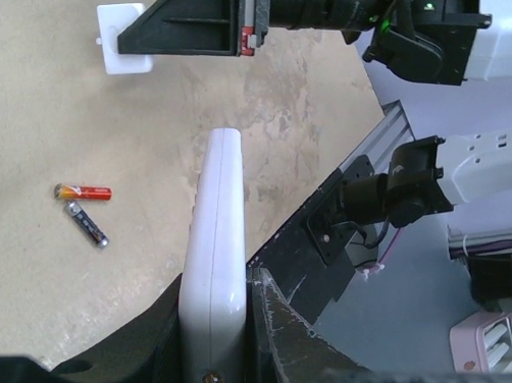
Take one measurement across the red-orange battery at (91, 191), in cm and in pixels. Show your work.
True size ~ 4.3 cm
Endpoints: (54, 191), (111, 192)
Apparent size = sqrt((111 - 54)**2 + (192 - 191)**2) = 57 px
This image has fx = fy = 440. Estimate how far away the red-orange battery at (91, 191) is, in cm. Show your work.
Depth = focal length * true size / apparent size = 440 * 4.3 / 57 = 33.2 cm
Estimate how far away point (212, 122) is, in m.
0.460
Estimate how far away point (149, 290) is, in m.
0.372
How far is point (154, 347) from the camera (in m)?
0.082
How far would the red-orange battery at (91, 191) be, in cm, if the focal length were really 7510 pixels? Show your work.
Depth = focal length * true size / apparent size = 7510 * 4.3 / 57 = 566.5 cm
